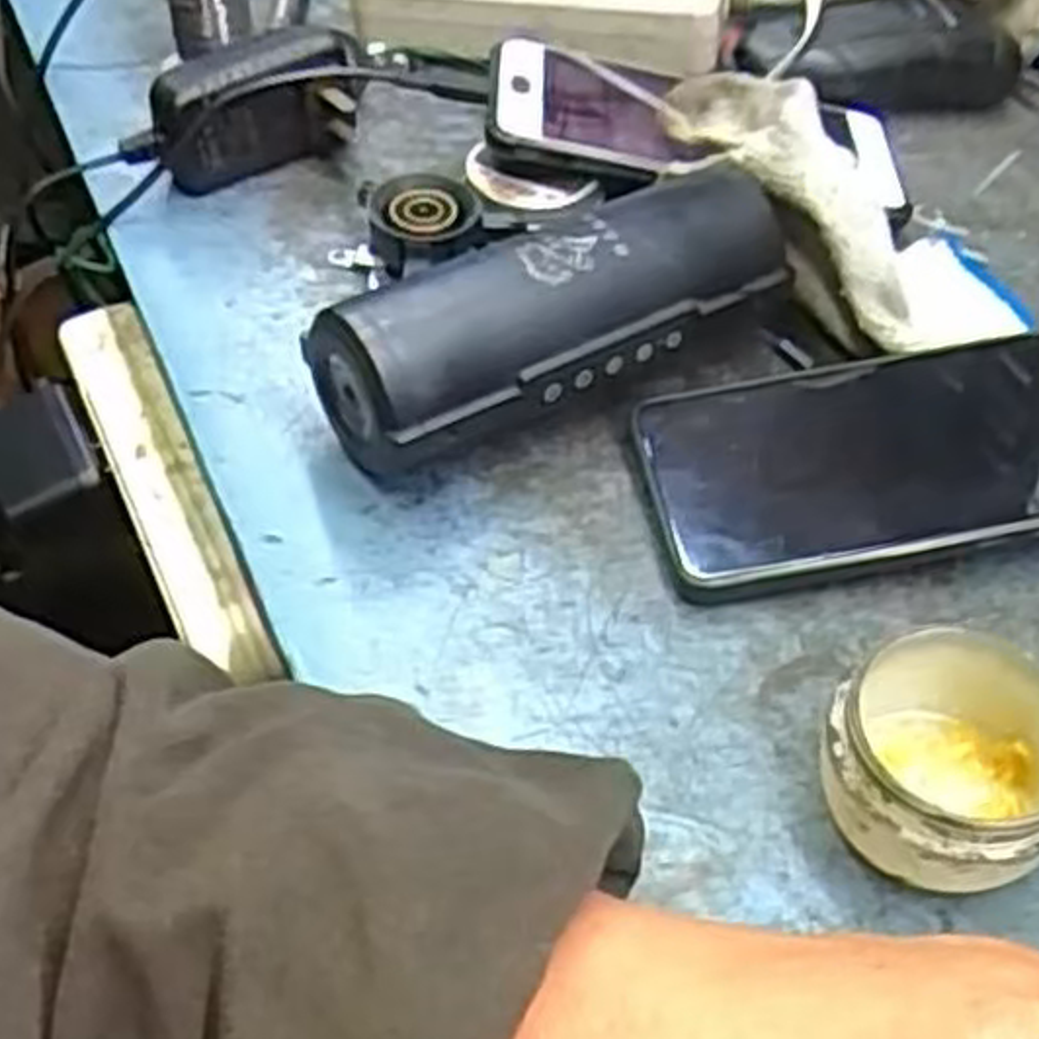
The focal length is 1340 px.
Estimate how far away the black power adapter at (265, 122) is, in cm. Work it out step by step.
Edges: (150, 124), (355, 56)
True size: about 7.8 cm
Apparent size = sqrt((355 - 150)^2 + (124 - 56)^2) = 216 px
Distance = focal length * true size / apparent size = 1340 * 7.8 / 216 = 48.4 cm
